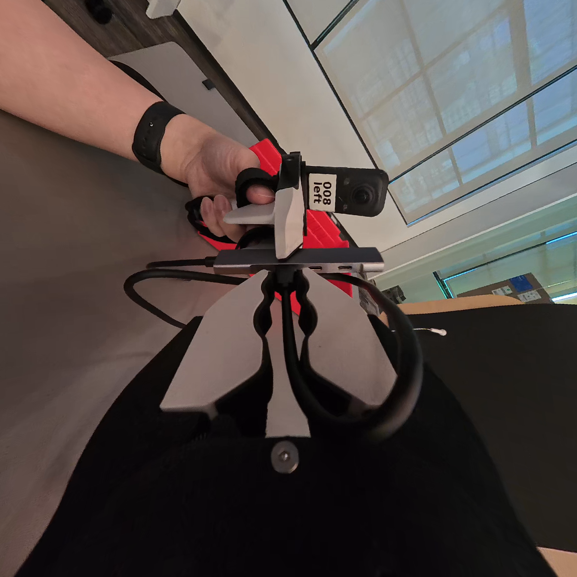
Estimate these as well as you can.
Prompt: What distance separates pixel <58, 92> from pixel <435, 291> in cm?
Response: ~484.5 centimeters

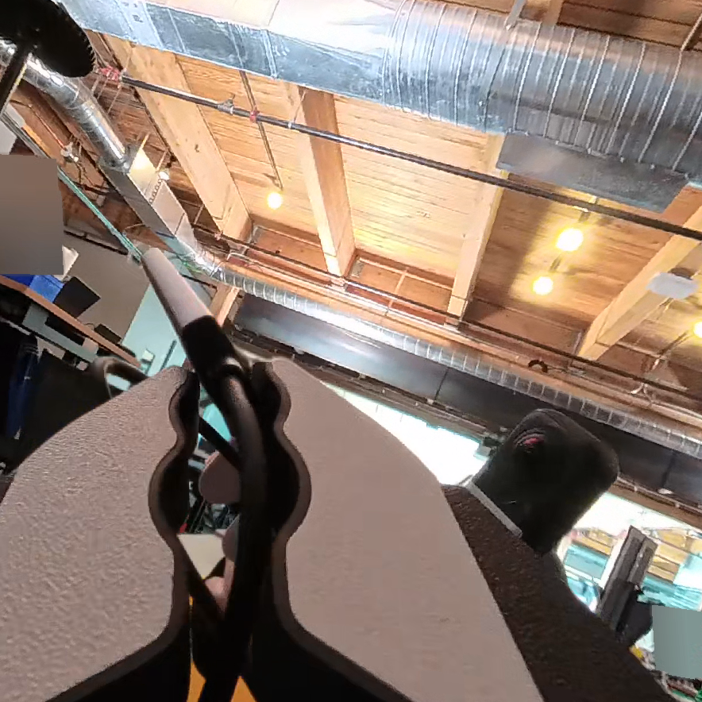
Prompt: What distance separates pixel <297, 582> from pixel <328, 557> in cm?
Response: ~0.6 centimeters

